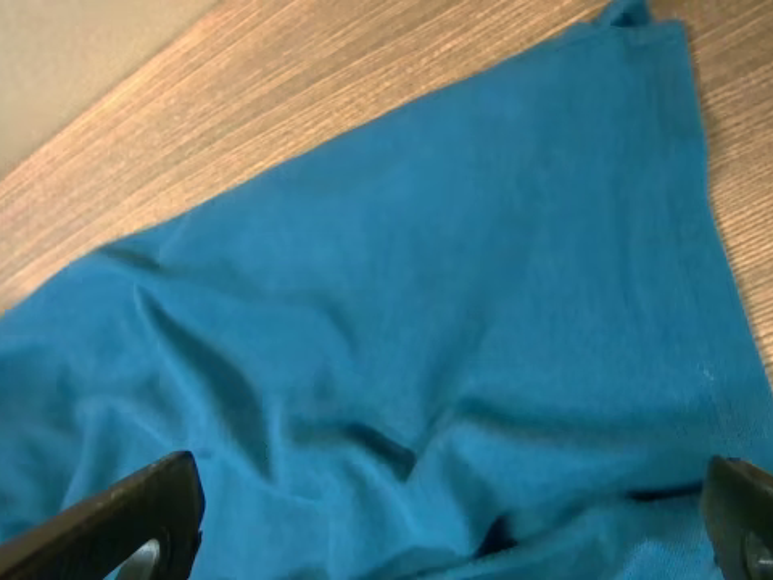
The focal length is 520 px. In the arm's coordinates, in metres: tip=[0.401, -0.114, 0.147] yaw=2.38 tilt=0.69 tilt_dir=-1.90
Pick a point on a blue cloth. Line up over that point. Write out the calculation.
Blue cloth: pixel (427, 335)
Where the gripper would land: (576, 425)
Offset right in the image ≈ -0.076 m
Offset up in the image ≈ 0.044 m
Image right, in the arm's axes = (cos(yaw), sin(yaw)) = (cos(2.38), sin(2.38)) = (-0.724, 0.690)
Image up, in the arm's axes = (-sin(yaw), cos(yaw)) = (-0.690, -0.724)
Move = offset right · image right + offset up · image up = -0.076 · (-0.724, 0.690) + 0.044 · (-0.690, -0.724) = (0.025, -0.084) m
Goal = tip + move = (0.401, -0.114) + (0.025, -0.084) = (0.426, -0.198) m
Length of the move = √(0.025² + (-0.084)²) = 0.088 m
Already lined up (within 0.02 m)? 0.088 ≥ 0.02, so no
